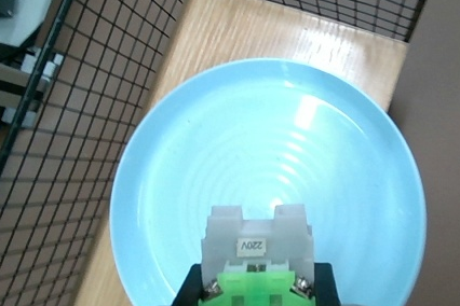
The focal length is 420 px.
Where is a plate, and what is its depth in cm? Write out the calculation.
Location: (257, 135)
Endpoints: (114, 179), (423, 196)
Size in pixels = sqrt((423 - 114)^2 + (196 - 179)^2) = 309 px
Real size: about 18.3 cm
Distance = focal length * real size / size in pixels = 420 * 18.3 / 309 = 24.9 cm
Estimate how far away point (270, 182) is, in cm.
26.2
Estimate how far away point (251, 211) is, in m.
0.261
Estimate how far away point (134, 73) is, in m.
0.463
